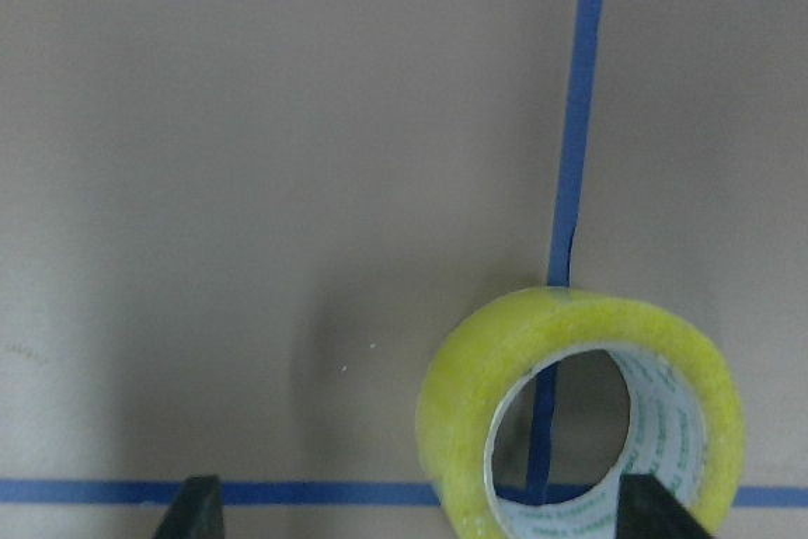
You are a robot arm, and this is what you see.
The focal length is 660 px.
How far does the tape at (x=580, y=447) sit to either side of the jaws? right: 7.5cm
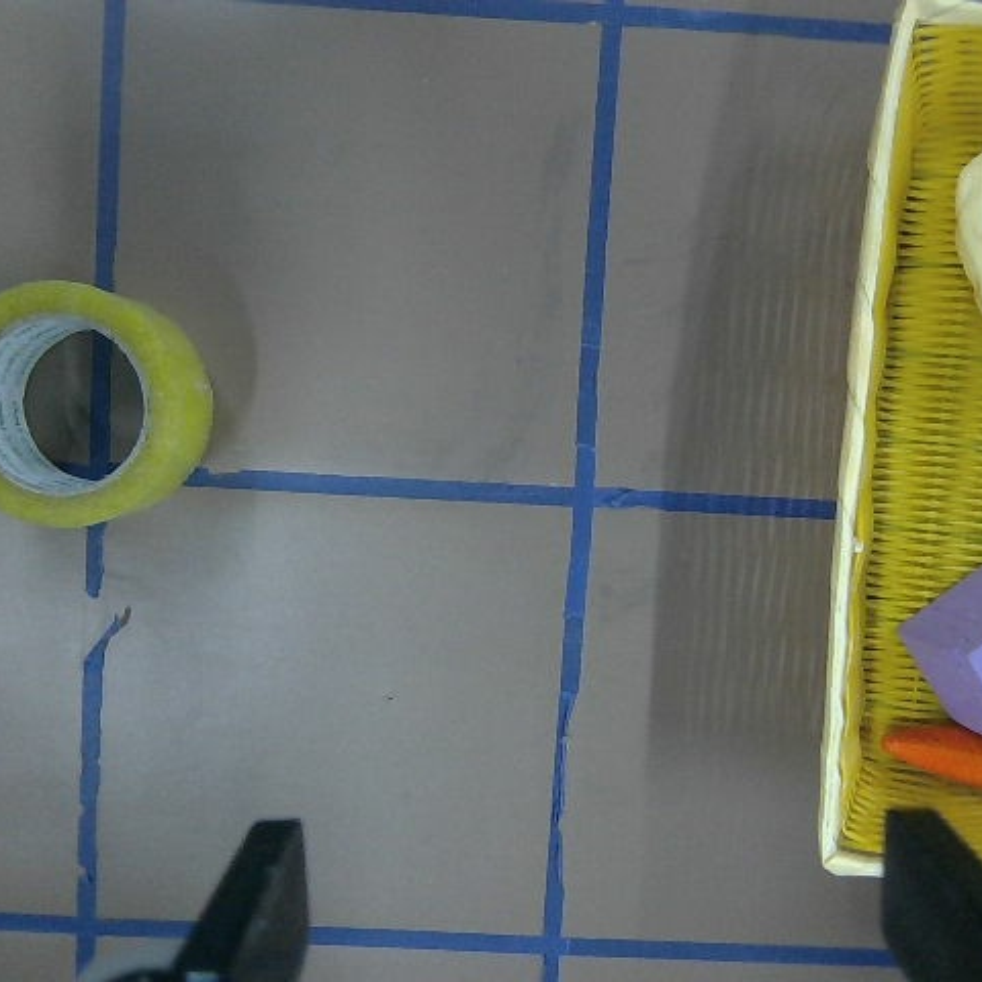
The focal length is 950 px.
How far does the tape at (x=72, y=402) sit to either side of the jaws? left: 23.6cm
